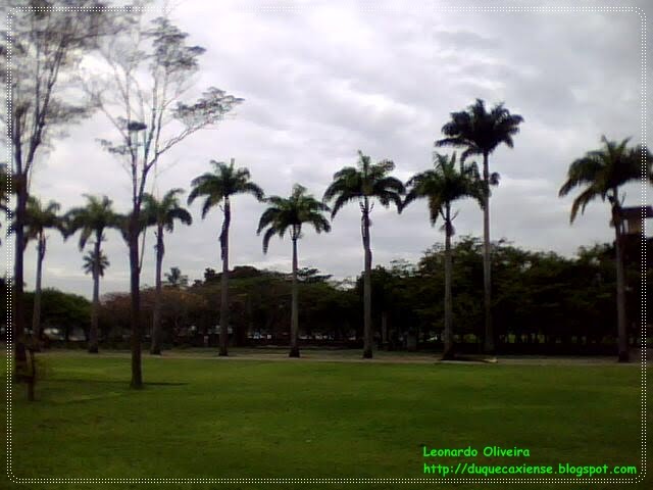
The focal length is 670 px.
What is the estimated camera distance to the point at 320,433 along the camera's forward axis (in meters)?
11.6

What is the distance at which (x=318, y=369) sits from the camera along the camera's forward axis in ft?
95.2

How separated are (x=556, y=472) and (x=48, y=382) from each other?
55.2 ft

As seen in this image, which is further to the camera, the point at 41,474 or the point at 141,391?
the point at 141,391

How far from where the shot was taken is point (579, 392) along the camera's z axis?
17.8 meters

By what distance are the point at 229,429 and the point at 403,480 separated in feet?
15.9

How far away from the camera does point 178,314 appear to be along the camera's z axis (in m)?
60.1

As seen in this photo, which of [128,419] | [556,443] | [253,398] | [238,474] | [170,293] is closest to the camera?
[238,474]

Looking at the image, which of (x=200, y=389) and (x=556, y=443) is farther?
(x=200, y=389)

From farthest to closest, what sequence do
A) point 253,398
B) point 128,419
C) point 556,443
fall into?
1. point 253,398
2. point 128,419
3. point 556,443

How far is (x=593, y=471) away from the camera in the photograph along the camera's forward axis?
28.4 feet

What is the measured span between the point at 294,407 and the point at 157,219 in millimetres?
34270

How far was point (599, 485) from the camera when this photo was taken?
8.04m

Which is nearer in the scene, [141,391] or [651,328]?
[141,391]

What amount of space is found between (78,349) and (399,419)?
49115 mm

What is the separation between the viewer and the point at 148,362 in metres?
34.1

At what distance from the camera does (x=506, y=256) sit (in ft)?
164

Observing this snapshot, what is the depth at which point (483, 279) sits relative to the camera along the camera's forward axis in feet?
161

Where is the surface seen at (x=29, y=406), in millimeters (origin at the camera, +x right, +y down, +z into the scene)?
(-6682, 3633, 15078)

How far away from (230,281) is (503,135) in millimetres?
32925

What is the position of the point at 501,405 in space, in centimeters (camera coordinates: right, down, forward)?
(397, 364, 1521)

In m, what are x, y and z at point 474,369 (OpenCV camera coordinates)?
(6.47, 5.40, 29.25)

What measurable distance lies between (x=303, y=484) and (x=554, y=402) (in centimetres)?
952
